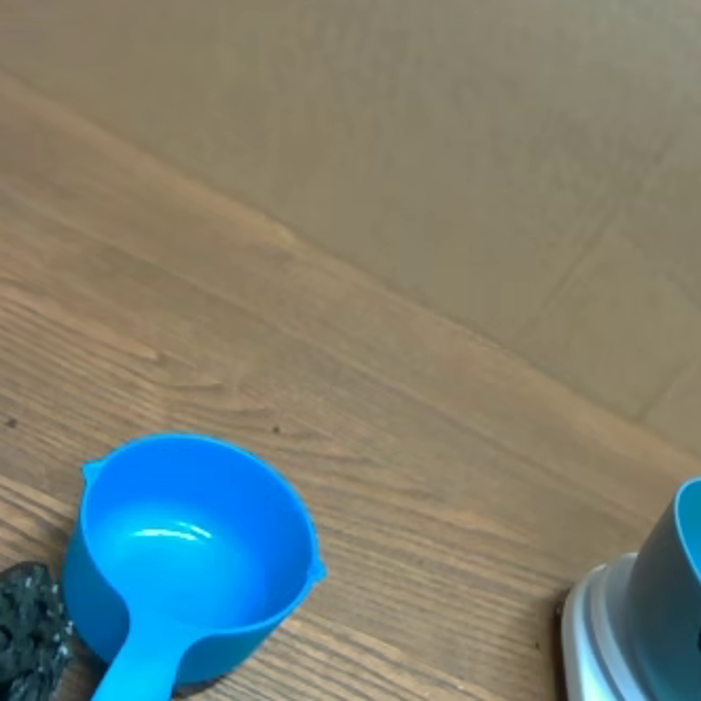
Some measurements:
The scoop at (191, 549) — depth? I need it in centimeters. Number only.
27.3
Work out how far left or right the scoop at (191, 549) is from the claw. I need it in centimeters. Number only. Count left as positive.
8.3
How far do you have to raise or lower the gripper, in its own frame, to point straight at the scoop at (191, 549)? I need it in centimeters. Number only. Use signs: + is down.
11.6
